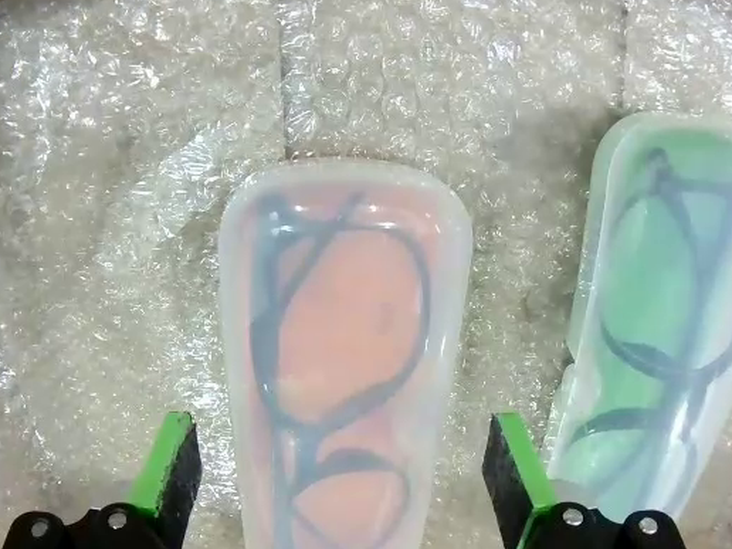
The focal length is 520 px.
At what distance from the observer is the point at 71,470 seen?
19.1 centimetres

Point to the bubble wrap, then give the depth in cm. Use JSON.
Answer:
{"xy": [67, 234], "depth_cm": 15.2}

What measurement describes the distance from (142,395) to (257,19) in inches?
5.34

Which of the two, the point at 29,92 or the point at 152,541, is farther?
the point at 29,92

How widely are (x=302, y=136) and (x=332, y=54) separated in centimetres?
2.4

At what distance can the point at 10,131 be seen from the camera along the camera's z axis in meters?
0.135

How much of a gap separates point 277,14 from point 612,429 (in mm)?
165

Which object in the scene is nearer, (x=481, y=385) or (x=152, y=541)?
(x=152, y=541)

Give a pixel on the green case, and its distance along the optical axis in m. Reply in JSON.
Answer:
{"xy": [668, 319], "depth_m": 0.140}

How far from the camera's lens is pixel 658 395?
0.149 meters

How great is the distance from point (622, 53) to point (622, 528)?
12.1 centimetres

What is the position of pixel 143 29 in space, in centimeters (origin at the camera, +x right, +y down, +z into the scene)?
(-6.1, -7.0, 12.5)

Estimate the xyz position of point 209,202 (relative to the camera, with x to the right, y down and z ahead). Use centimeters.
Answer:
(-4.7, -2.2, 14.9)

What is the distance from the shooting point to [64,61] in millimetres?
126

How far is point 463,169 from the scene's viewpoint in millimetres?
143

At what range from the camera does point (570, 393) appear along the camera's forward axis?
0.519 feet

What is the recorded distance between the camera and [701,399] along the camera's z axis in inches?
5.79

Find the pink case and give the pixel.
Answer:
(335,376)

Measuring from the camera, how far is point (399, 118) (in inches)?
5.44

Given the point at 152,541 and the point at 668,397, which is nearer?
the point at 152,541
